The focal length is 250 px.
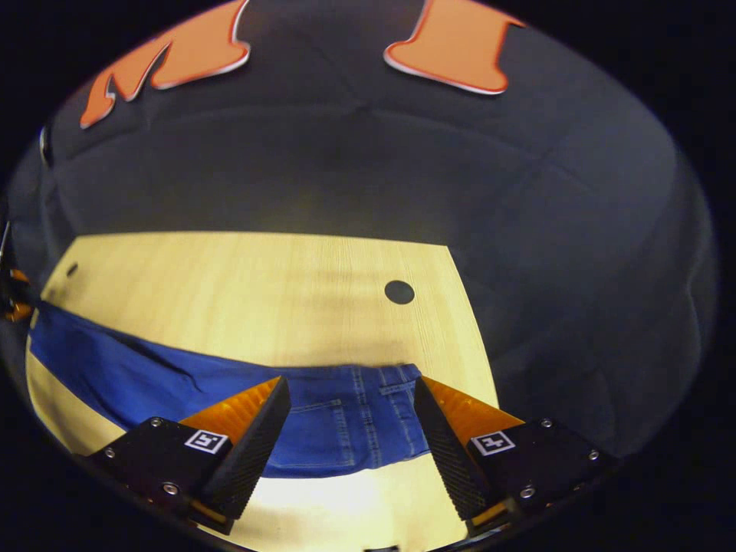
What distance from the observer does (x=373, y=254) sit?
1.624 feet

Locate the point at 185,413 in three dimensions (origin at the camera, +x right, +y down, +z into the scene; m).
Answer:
(-0.246, 0.215, 0.213)

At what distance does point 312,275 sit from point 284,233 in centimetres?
15.0

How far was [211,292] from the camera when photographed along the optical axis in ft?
1.173

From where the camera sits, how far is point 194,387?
0.250m

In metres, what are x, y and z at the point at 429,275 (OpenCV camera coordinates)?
(0.126, -0.001, 0.487)

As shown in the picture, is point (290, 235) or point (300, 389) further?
point (290, 235)

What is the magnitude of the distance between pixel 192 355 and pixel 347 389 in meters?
0.246

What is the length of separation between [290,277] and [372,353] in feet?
0.666

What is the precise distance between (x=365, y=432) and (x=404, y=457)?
7.2 cm

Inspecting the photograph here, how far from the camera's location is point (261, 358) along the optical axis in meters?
0.308

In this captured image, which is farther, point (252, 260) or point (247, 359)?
point (252, 260)

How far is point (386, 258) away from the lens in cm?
49.4

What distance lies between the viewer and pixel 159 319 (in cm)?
29.6

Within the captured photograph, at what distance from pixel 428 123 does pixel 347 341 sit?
403 millimetres

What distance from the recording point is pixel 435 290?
1.520ft

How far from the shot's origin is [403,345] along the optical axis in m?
0.373

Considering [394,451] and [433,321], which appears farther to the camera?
[433,321]

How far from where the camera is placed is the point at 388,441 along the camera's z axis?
0.840 ft

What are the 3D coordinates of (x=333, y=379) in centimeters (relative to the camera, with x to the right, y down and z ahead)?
(-4.8, 16.6, 31.8)

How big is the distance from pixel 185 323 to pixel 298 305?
0.648 feet
